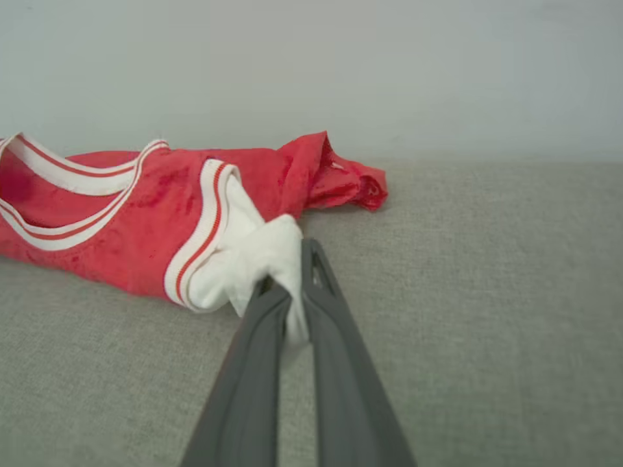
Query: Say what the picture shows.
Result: The picture shows dark gripper fingers at the white part of a red garment lying on a grey surface.
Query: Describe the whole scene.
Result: A red, sleeveless-looking garment with white and red striped trim lies on a grey surface, on the left side of the view. Dark gripper fingers reach in from the bottom, with a white part of the fabric at their tips. A plain pale wall is behind it.
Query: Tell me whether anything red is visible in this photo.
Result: Yes, there is a red garment with white trim.
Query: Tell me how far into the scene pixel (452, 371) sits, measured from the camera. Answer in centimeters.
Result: 16.0 centimetres
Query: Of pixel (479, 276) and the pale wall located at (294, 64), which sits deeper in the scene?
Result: the pale wall located at (294, 64)
